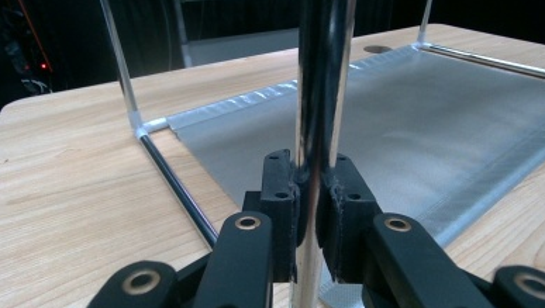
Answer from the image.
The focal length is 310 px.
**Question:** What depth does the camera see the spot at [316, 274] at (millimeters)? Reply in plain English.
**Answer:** From the viewpoint of this photo, the spot at [316, 274] is 93 mm away.

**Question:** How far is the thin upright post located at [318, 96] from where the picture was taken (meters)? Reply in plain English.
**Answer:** The thin upright post located at [318, 96] is at a depth of 0.072 m.

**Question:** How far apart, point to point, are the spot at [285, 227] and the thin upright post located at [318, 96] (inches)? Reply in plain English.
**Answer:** The 3D distance between the spot at [285, 227] and the thin upright post located at [318, 96] comes to 1.4 in.

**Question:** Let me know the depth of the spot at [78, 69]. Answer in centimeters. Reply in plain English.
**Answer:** The spot at [78, 69] appears at a camera distance of 152.5 cm.

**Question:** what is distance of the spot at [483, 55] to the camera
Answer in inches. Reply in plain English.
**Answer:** Measured from the camera, the spot at [483, 55] is 19.2 in away.

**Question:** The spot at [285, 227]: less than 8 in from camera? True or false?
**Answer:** true

